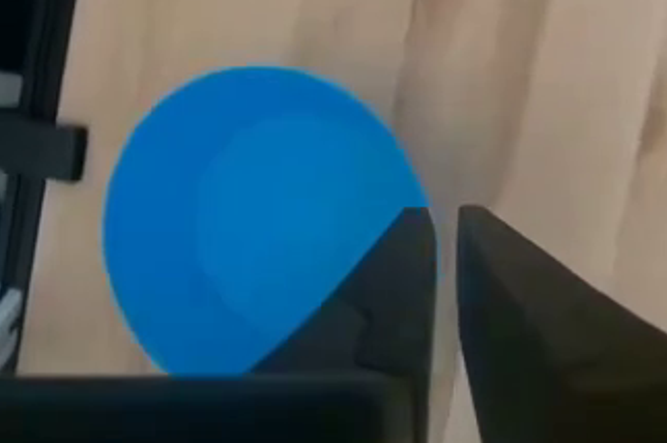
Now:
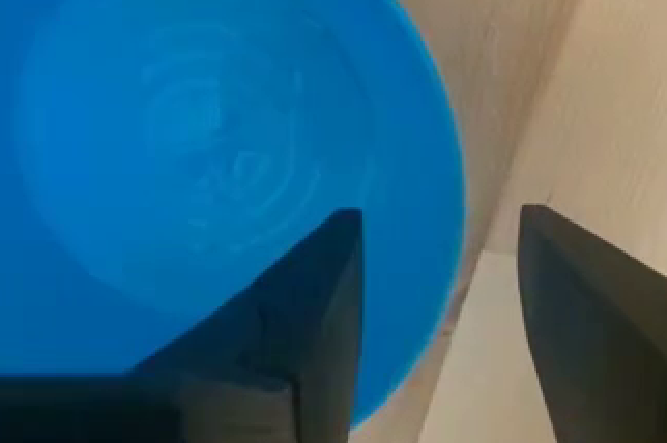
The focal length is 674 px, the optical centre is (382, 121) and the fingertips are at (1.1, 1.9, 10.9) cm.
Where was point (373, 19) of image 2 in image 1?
[387, 140]
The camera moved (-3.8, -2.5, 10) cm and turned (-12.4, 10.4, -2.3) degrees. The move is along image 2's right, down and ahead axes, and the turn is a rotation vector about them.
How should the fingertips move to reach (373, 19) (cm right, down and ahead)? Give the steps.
In image 1: (387, 140)
Lens distortion: small
Without the rotation = (387, 140) rotated by (12.4, -10.4, 2.3) degrees = (264, -11)
Shift in x = 264 - 373 = -109 px
Pixels from centre = 264 - 382 = -118 px
Depth = (focal length * move right - pixels from centre * move ahead) / shift = (674 * (-3.8) - (-118) * 10) / (-109) = (-2561.2 - (-1180)) / (-109) = -1381.2 / (-109) = 12.7 cm
Right of the camera = (x - centre x) * depth / focal length = (373 - 382) * 12.7 / 674 = -0.2 cm
Down from the camera = (y - centre y) * depth / focal length = (19 - 121) * 12.7 / 674 = -1.9 cm
From the fingertips = (right, down, depth) - fingertips = (-0.2, -1.9, 12.7) - (1.1, 1.9, 10.9) = (-1.3, -3.8, 1.8) cm
Between the fingers? no
